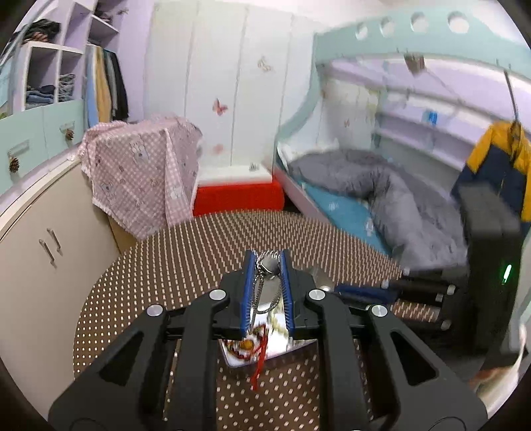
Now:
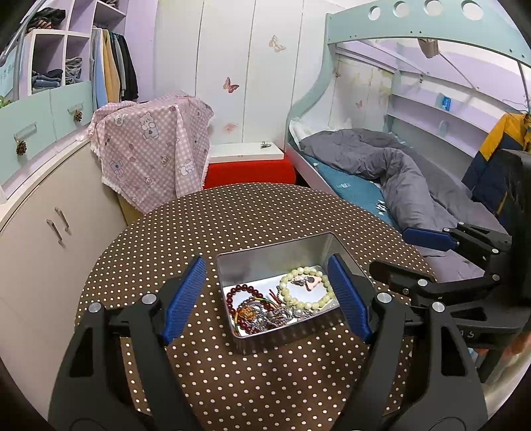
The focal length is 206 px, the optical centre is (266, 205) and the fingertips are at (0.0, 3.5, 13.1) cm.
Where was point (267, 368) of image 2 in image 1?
[259, 391]
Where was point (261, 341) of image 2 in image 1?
[253, 368]
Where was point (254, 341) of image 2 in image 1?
[246, 368]
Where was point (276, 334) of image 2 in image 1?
[267, 361]
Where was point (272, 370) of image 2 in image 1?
[264, 393]
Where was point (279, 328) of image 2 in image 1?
[269, 358]
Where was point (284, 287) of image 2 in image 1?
[273, 318]
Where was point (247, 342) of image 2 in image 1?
[239, 369]
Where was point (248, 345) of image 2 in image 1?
[240, 371]
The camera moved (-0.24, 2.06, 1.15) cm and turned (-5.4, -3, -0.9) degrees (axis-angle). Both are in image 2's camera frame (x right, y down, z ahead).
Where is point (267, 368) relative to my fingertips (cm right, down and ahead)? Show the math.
Match in image 1: (259, 391)
Lens distortion: too large to triangulate
Depth ≈ 15.8 cm
Right of the camera ≈ 0.1 cm
Down from the camera ≈ 16.4 cm
From the fingertips = (right, down, depth) - fingertips = (0.1, 16.4, 15.8) - (0.0, 3.5, 13.1) = (0.1, 12.9, 2.7) cm
Between the fingers? no
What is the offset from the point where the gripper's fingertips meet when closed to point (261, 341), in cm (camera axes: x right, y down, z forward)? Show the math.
Match in image 1: (253, 368)
Lens distortion: too large to triangulate
Depth ≈ 14.8 cm
Right of the camera ≈ -0.4 cm
Down from the camera ≈ 11.7 cm
From the fingertips = (right, down, depth) - fingertips = (-0.4, 11.7, 14.8) - (0.0, 3.5, 13.1) = (-0.4, 8.2, 1.7) cm
Between the fingers? no
